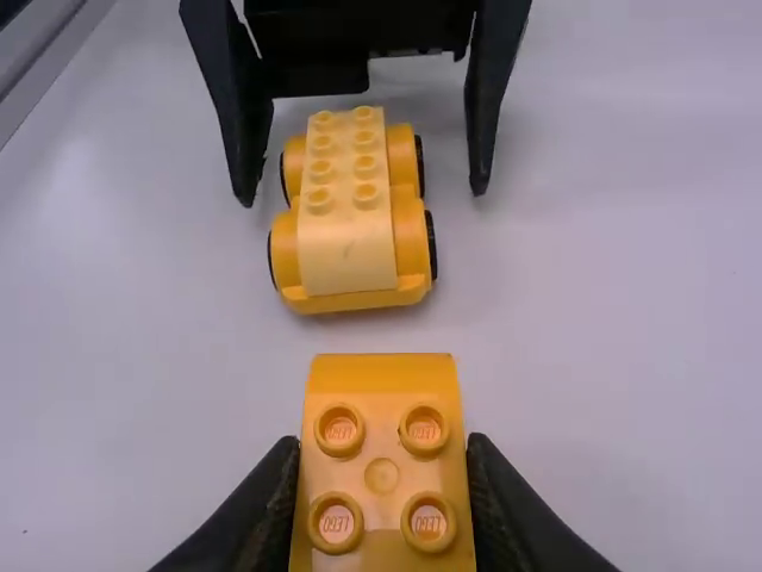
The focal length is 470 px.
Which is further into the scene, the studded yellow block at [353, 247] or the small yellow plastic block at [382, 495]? I think the studded yellow block.
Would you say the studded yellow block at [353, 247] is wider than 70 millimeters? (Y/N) N
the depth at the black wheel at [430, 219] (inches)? The black wheel at [430, 219] sits about 6.7 inches away.
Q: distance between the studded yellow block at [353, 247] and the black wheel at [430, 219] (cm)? Best guess: 3.4 centimeters.
